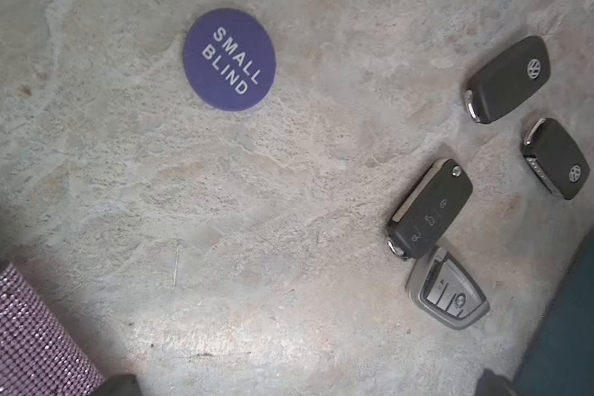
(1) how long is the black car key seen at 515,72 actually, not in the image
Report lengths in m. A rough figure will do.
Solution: 0.07 metres
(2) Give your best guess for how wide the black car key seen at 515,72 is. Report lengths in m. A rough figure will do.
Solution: 0.04 metres
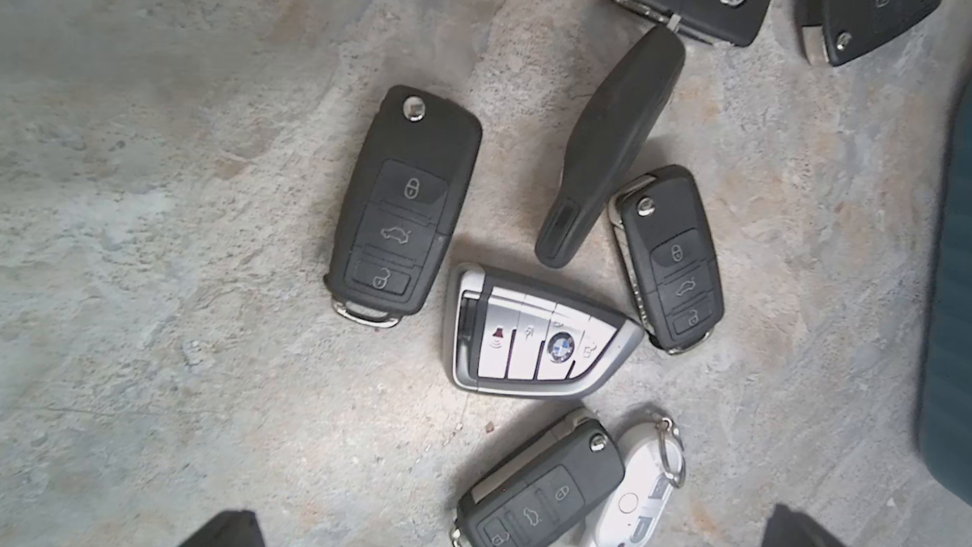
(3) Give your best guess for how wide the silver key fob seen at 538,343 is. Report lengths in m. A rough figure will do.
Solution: 0.04 metres
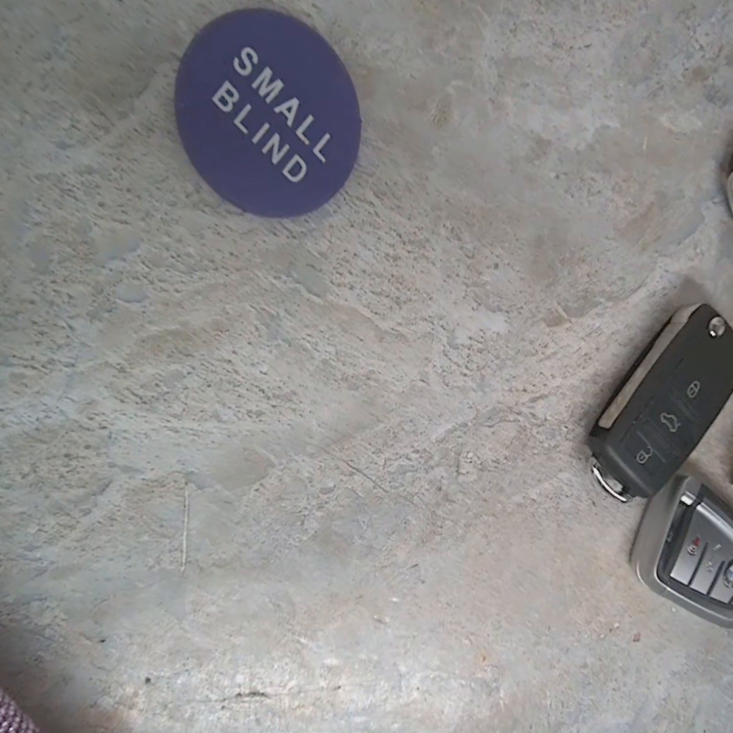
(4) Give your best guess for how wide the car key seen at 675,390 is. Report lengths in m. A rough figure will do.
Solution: 0.03 metres
